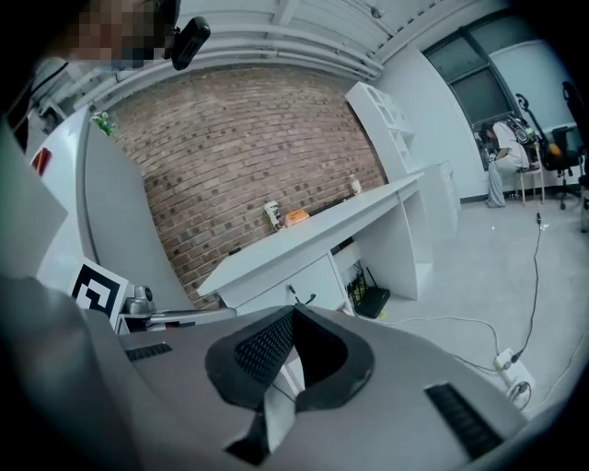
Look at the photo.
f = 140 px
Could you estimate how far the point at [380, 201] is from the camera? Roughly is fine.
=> I'd say 53 cm.
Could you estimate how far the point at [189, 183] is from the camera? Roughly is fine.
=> I'd say 72 cm.
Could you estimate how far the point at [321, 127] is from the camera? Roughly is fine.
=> I'd say 108 cm.
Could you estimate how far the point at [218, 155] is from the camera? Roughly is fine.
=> I'd say 78 cm.
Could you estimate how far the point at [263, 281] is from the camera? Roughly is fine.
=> I'd say 34 cm.
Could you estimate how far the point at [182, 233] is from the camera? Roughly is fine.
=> I'd say 71 cm.
